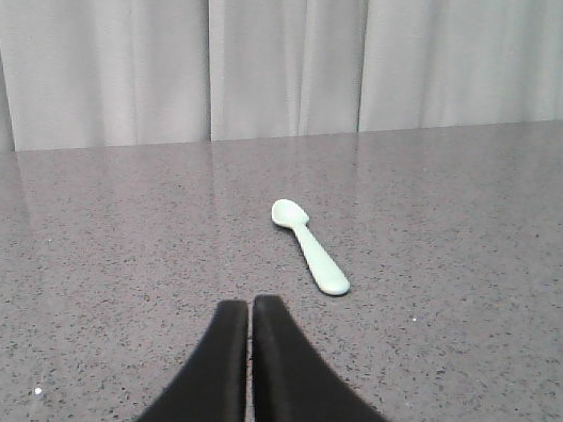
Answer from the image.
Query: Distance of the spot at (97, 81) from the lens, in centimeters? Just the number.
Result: 71.1
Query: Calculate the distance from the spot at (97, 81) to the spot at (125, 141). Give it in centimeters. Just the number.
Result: 8.9
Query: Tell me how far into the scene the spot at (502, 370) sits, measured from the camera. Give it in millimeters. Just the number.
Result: 302
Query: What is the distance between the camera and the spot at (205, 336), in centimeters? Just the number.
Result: 9.8
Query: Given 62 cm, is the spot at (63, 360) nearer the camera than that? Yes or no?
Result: yes
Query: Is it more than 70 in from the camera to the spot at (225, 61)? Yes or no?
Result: no
